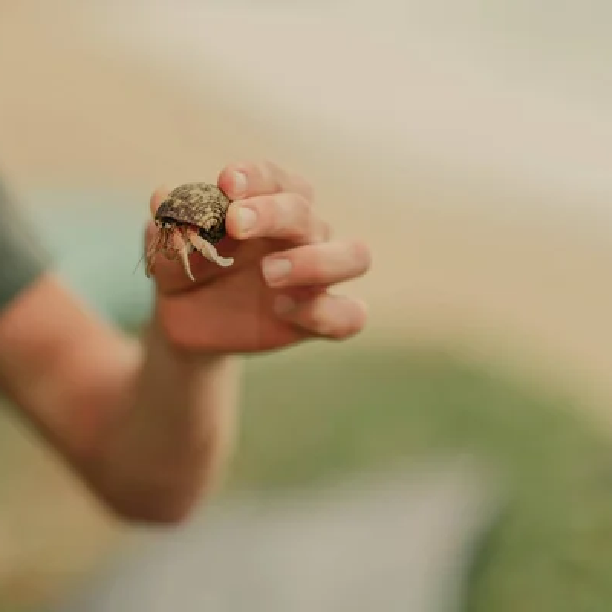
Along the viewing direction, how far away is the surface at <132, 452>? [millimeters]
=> Approximately 808 millimeters.
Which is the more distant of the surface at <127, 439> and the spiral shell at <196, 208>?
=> That would be the surface at <127, 439>.
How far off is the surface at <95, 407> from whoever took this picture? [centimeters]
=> Close to 82.3 centimeters.
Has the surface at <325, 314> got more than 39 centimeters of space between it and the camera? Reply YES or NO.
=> YES.
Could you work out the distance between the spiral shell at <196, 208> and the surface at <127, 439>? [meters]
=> ~0.222 meters
